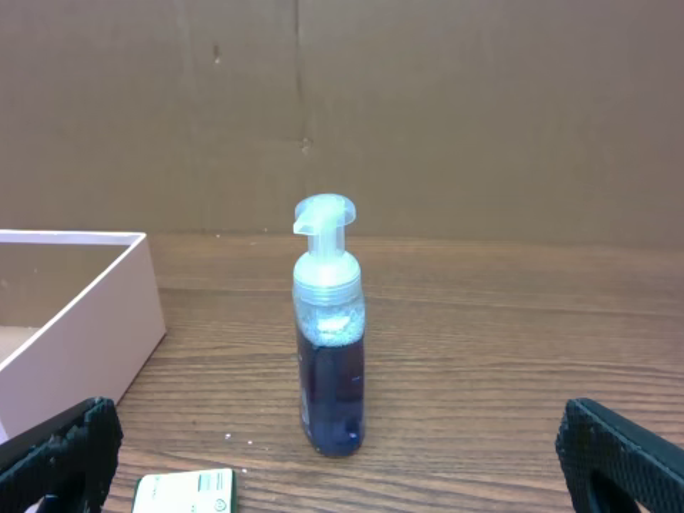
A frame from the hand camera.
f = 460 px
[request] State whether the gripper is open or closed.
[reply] It is open.
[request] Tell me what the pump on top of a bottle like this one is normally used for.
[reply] It is normally pressed to dispense the liquid inside, often as foam.
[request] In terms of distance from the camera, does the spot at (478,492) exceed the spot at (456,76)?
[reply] no
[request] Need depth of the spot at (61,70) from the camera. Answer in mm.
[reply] around 577 mm
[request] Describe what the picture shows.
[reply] A clear pump bottle of dark blue liquid stands on a wooden surface between two dark gripper fingers, with an open pale box and a small white and green item to the left and a brown wall behind.
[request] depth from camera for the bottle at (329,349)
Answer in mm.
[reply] around 267 mm
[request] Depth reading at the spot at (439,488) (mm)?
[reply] around 292 mm
